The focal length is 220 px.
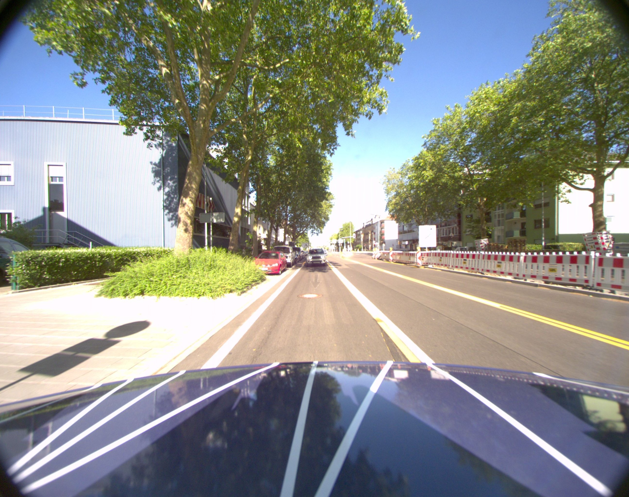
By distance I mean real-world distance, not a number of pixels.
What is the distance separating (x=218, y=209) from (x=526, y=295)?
93.7 feet

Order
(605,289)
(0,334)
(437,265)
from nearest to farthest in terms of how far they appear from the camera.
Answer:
(0,334) < (605,289) < (437,265)

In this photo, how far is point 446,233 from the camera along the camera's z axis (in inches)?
2099

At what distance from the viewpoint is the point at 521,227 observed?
112 feet

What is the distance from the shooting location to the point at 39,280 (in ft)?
24.2

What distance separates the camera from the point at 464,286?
879cm

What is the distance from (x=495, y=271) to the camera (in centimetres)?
977

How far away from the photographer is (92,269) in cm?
906

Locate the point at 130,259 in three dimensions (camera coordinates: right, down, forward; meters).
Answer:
(-9.07, 0.42, 10.82)

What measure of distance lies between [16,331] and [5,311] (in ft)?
6.78

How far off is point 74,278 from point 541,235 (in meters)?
45.5

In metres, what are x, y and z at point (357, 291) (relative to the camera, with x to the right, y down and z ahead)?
(1.61, 1.56, 8.59)

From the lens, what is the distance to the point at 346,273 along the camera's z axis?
47.7ft

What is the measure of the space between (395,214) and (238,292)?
169 feet

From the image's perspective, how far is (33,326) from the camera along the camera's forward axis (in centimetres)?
451

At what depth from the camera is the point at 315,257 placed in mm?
19543

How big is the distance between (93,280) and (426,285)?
1389 cm

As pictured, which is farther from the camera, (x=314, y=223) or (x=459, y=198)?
(x=314, y=223)

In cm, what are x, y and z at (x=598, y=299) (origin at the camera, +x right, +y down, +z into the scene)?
(759, 131, 592)

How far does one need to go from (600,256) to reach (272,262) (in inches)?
951

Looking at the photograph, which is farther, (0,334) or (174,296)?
(174,296)

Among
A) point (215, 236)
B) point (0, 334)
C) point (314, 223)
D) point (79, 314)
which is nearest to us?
point (0, 334)

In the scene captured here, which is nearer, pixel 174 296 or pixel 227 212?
pixel 174 296
